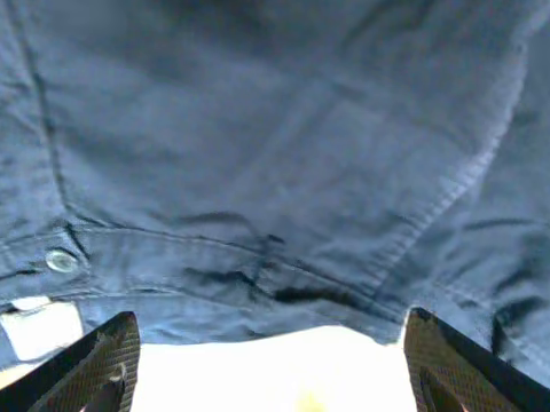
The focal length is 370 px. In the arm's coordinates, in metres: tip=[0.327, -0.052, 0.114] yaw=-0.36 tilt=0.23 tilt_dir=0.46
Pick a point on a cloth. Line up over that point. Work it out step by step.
Cloth: pixel (243, 169)
Spot straight below the gripper: (236, 208)
Gap right in the image: about 0.004 m
Gap up in the image: about 0.023 m
Image right, in the arm's axes = (cos(yaw), sin(yaw)) = (cos(-0.36), sin(-0.36)) = (0.936, -0.352)
Image up, in the arm's axes = (-sin(yaw), cos(yaw)) = (0.352, 0.936)
Move = gap right * image right + gap up * image up = 0.004 * (0.936, -0.352) + 0.023 * (0.352, 0.936) = (0.012, 0.020) m
New position = tip + move = (0.327, -0.052) + (0.012, 0.020) = (0.339, -0.032) m
Length of the move = sqrt(0.012^2 + 0.020^2) = 0.023 m
Lined up already (within 0.02 m)? 0.023 >= 0.02, so no
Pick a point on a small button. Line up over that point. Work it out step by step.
Small button: pixel (62, 262)
Spot straight below the gripper: (236, 208)
Gap right in the image: about -0.099 m
Gap up in the image: about -0.029 m
Image right, in the arm's axes = (cos(yaw), sin(yaw)) = (cos(-0.36), sin(-0.36)) = (0.936, -0.352)
Image up, in the arm's axes = (-sin(yaw), cos(yaw)) = (0.352, 0.936)
Move = gap right * image right + gap up * image up = -0.099 * (0.936, -0.352) + (-0.029) * (0.352, 0.936) = (-0.103, 0.008) m
New position = tip + move = (0.327, -0.052) + (-0.103, 0.008) = (0.224, -0.044) m
Length of the move = sqrt((-0.103)^2 + 0.008^2) = 0.103 m
Lined up already (within 0.02 m)? 0.103 >= 0.02, so no
